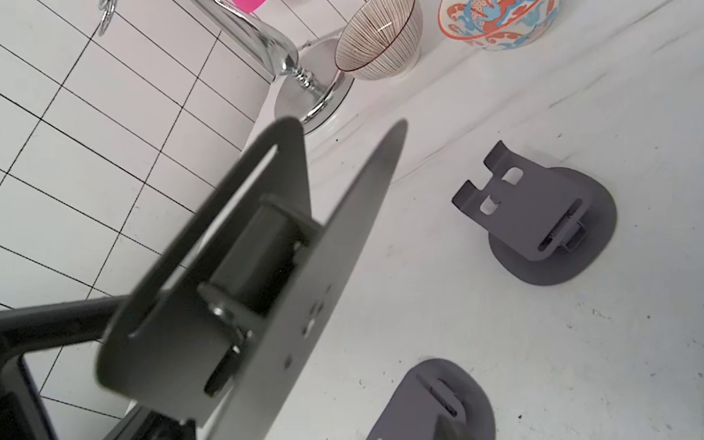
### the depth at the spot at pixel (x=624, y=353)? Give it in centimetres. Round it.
29 cm

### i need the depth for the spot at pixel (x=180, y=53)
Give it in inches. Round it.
30 in

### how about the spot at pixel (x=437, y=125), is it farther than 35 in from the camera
No

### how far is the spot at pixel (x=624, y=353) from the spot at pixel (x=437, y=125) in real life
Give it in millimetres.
253 mm

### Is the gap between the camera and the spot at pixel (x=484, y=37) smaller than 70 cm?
Yes

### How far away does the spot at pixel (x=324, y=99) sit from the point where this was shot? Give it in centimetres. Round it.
62 cm

